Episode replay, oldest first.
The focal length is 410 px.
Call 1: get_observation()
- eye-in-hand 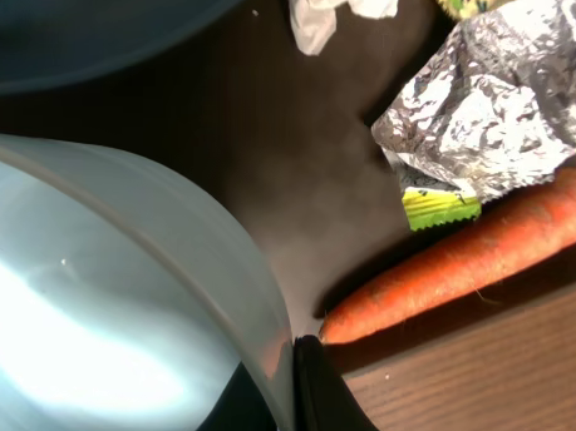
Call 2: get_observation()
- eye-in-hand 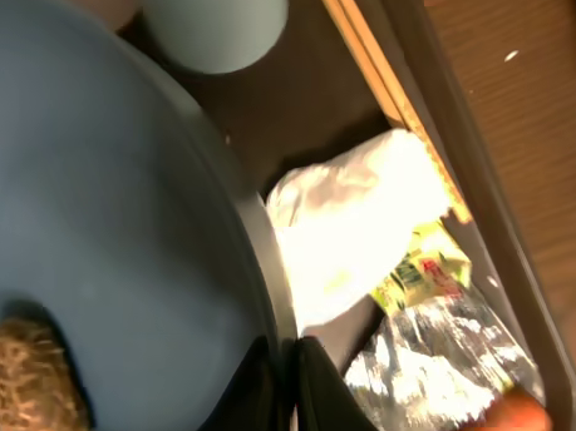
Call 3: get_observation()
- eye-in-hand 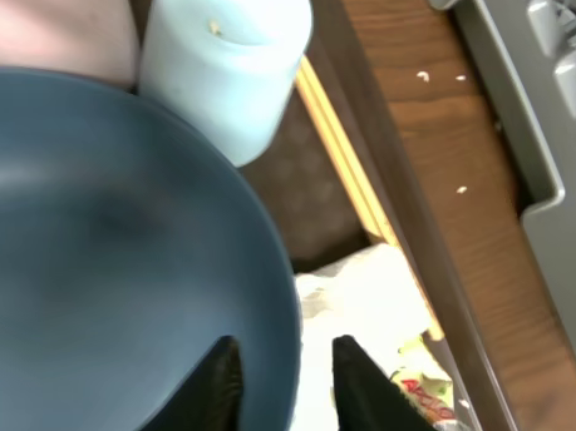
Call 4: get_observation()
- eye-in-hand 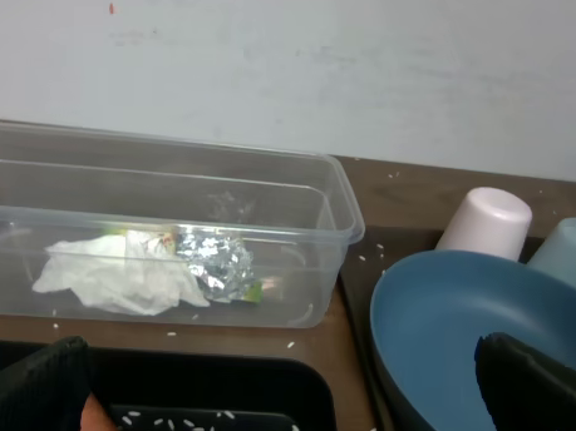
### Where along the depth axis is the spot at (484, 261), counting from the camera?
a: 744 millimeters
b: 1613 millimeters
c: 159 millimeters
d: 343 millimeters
d

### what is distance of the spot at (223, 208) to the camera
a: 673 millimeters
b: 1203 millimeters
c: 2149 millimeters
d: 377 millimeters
d

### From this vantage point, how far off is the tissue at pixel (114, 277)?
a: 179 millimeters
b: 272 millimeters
b

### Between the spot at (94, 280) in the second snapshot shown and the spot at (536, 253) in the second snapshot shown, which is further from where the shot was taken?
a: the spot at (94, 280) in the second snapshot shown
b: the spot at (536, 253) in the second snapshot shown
b

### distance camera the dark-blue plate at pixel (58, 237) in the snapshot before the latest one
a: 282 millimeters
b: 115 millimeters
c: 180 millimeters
c

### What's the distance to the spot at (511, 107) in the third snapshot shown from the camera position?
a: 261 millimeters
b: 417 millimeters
a

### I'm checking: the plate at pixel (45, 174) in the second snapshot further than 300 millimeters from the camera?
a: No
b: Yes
a

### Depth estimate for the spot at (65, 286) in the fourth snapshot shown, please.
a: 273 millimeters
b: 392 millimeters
a

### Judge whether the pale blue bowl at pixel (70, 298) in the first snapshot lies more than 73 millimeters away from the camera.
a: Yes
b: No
a

